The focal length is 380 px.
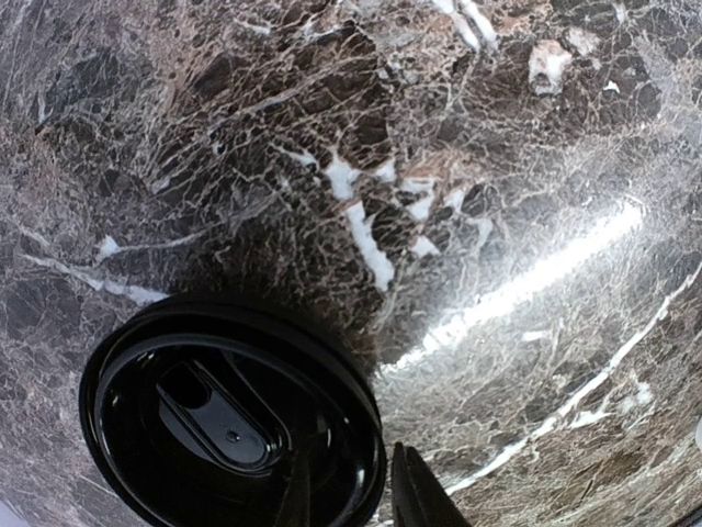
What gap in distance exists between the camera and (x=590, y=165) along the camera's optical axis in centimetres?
9.0

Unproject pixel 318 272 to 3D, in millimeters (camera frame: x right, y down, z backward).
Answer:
(-7, 2, -106)

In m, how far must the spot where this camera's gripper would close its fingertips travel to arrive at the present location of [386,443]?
0.04

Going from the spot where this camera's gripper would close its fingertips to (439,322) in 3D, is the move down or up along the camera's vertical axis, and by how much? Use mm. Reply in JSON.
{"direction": "up", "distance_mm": 37}

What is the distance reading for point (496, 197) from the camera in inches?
3.78

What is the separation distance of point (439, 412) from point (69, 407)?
16.4cm

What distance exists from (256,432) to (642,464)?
0.19 m

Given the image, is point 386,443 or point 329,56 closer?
point 329,56

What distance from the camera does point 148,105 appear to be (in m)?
0.09

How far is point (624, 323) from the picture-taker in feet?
0.35

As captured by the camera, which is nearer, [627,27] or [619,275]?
[627,27]

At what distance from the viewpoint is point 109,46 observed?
0.09 m

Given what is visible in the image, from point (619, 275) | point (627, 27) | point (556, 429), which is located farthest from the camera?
point (556, 429)

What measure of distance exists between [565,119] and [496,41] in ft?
0.10

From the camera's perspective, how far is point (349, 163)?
9.5 cm

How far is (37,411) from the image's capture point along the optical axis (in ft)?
0.46

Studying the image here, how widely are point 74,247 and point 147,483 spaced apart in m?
0.08

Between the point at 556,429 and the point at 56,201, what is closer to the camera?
the point at 56,201

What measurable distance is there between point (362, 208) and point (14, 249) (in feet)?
0.45

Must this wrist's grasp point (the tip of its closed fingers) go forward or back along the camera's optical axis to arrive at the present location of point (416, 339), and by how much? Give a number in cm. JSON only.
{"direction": "forward", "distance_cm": 1.9}

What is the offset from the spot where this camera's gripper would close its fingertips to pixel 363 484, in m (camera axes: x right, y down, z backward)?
(0.003, 0.003, 0.006)

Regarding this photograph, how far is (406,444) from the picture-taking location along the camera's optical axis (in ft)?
0.42

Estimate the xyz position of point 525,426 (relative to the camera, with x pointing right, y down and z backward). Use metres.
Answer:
(0.070, 0.061, -0.123)

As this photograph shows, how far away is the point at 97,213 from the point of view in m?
0.10

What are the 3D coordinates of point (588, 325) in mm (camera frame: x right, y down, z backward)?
(83, 20, -107)

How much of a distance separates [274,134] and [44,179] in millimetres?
86

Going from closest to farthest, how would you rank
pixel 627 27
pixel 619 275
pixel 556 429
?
pixel 627 27 < pixel 619 275 < pixel 556 429
